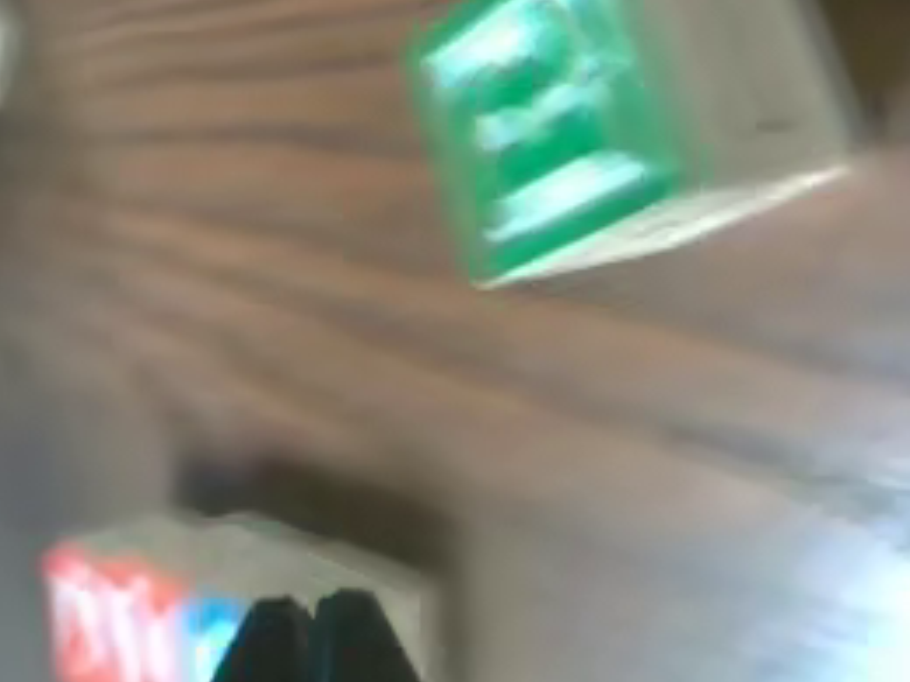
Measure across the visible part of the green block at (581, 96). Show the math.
Real size ≈ 4.3 cm
Opposite edges: (432, 146), (818, 17)
Size in pixels = √((818 - 432)² + (146 - 17)²) = 407 px
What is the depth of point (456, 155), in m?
0.12
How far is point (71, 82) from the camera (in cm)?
27.0
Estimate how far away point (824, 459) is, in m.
0.13
